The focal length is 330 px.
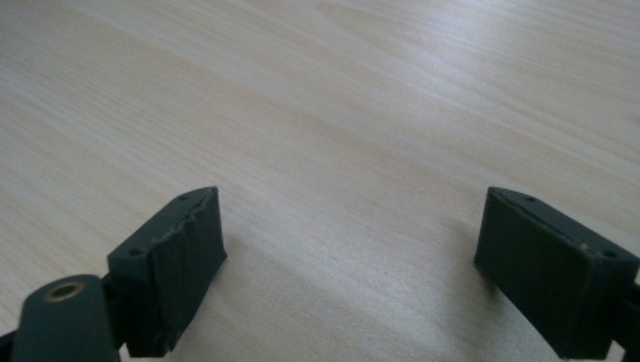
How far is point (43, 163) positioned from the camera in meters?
0.12

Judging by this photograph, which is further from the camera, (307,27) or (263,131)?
(307,27)

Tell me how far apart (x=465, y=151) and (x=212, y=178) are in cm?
9.5

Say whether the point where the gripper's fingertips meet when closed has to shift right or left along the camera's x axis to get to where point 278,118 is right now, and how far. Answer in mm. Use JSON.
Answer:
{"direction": "left", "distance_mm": 25}

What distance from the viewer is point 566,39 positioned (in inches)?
6.02

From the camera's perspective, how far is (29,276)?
0.10 m

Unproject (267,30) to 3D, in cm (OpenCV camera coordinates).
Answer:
(-2.4, -7.1, 15.5)

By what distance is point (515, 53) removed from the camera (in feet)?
0.49

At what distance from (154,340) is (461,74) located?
0.474 ft

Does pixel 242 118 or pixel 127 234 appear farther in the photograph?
pixel 242 118

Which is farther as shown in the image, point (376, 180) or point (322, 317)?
point (376, 180)

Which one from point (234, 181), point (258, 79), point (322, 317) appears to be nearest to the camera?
point (322, 317)

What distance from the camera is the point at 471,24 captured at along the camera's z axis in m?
0.16

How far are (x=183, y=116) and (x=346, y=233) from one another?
0.08 meters

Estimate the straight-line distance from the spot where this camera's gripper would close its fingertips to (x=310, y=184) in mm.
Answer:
14

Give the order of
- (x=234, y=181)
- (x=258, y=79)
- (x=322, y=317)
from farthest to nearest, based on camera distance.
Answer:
1. (x=258, y=79)
2. (x=234, y=181)
3. (x=322, y=317)

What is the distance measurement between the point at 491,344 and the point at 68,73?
0.626 ft

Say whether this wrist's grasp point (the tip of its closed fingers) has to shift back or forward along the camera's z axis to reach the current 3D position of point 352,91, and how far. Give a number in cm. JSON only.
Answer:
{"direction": "forward", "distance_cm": 2.5}

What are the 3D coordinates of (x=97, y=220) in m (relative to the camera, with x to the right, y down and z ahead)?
(-0.075, 0.014, 0.110)

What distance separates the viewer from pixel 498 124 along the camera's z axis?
0.426 ft

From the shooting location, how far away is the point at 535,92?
138 millimetres

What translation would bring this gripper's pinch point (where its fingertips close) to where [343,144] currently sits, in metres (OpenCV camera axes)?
(0.000, -0.020, 0.013)

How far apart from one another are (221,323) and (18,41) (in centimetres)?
16.4

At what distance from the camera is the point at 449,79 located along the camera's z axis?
14.1 cm

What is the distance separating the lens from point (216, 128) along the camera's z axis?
0.13m

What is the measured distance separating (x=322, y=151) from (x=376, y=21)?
79mm

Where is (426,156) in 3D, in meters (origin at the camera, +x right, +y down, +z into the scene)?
(0.040, -0.009, 0.123)
